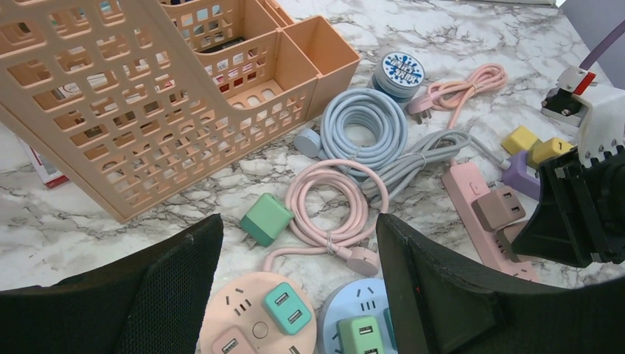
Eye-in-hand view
Input: Which side edge of the image, right or left, would the purple power strip @ (519, 178) reach first if pushed sideways along the shortest route out?
Output: right
Input: If you covered the half of the photo that does show the purple power strip @ (519, 178), which half would stay visible, left or right?
Output: left
Input: To move the pink round power strip @ (237, 318) onto the spot of the green plug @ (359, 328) by the shortest path, which way does it go in the image, left or right?
Output: right
